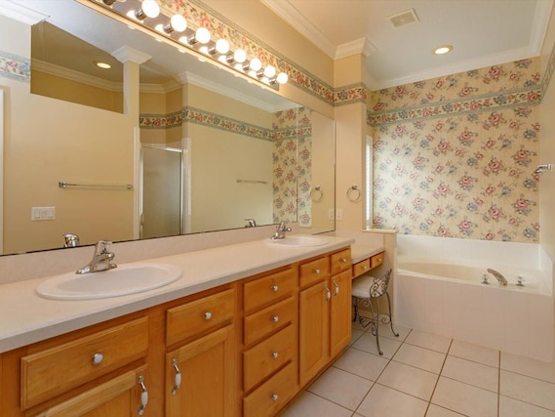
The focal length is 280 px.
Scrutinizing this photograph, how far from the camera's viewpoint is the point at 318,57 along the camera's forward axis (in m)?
2.67

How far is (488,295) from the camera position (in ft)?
7.20

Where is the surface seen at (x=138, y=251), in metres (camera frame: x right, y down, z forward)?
(-0.67, 0.21, 1.41)

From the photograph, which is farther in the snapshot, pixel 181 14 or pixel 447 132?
pixel 447 132

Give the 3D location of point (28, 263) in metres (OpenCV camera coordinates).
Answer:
(-0.92, 0.20, 1.11)

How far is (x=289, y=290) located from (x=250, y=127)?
1224mm

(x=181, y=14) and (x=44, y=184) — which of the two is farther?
(x=181, y=14)

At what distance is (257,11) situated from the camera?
6.77 ft

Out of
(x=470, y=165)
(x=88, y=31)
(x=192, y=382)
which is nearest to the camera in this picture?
(x=192, y=382)

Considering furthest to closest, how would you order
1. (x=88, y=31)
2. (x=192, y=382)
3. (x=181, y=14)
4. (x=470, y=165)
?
(x=470, y=165) → (x=181, y=14) → (x=88, y=31) → (x=192, y=382)

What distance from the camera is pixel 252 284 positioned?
1.28 m

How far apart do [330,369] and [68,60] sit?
2.24 meters

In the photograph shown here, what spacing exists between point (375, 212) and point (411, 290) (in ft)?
3.79

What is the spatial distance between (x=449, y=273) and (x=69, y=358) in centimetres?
316

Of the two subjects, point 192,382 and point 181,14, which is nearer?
point 192,382

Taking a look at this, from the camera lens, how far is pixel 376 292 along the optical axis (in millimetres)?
2179

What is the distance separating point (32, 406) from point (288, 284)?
1008mm

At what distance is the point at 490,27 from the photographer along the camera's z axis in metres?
2.30

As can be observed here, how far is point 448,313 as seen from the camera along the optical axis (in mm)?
2360

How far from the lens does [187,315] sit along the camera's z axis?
1.03 m

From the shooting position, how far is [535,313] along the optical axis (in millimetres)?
2018

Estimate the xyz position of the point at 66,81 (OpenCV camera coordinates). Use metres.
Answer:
(-0.86, -0.52, 1.21)

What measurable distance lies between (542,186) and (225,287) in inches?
113
